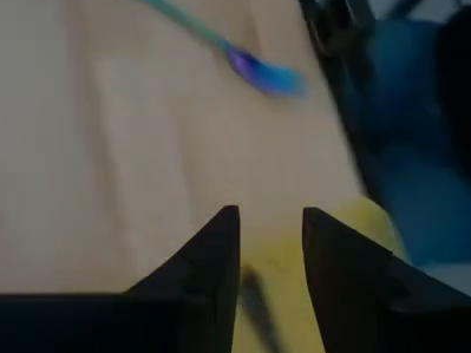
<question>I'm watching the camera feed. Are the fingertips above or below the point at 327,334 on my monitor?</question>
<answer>above</answer>
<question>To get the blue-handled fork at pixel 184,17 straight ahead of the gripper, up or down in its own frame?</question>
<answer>up</answer>
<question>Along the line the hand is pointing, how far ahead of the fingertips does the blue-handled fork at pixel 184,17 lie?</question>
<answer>23.2 centimeters</answer>
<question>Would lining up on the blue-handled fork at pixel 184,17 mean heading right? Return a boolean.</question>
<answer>false</answer>
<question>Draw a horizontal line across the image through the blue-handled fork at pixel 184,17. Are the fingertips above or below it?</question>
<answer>below</answer>
